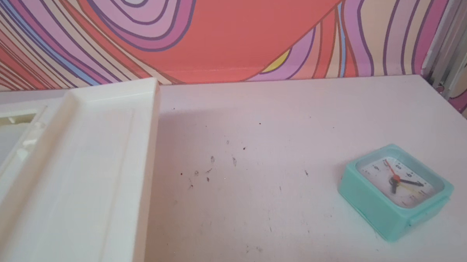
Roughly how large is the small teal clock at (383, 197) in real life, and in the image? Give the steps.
True span ≈ 7.0 cm
Edges: (363, 217), (420, 162)
Span in pixels = sqrt((420 - 363)^2 + (217 - 162)^2) = 79 px
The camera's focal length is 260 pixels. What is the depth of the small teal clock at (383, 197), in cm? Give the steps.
Distance = focal length * true span / span in pixels = 260 * 7.0 / 79 = 23.0 cm
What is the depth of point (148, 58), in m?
0.419
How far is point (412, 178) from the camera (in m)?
0.221
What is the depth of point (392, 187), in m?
0.214
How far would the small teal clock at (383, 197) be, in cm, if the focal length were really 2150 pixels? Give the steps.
Distance = focal length * true span / span in pixels = 2150 * 7.0 / 79 = 190.5 cm
